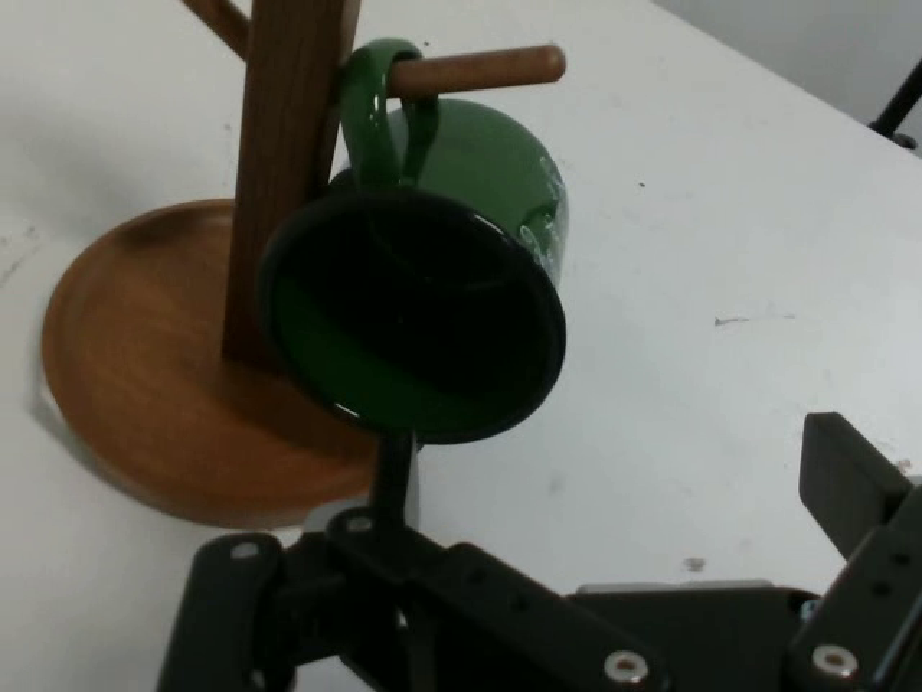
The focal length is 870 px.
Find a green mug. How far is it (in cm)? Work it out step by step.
Position in the image: (411, 309)
Edges: (364, 424), (498, 113)
Apparent size = √((498 - 364)² + (424 - 113)²) = 339 px
Actual size ≈ 10.2 cm
Distance = focal length × actual size / apparent size = 870 × 10.2 / 339 = 26.2 cm
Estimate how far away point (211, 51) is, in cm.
44.6
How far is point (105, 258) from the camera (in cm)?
32.8
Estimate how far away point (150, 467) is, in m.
0.29
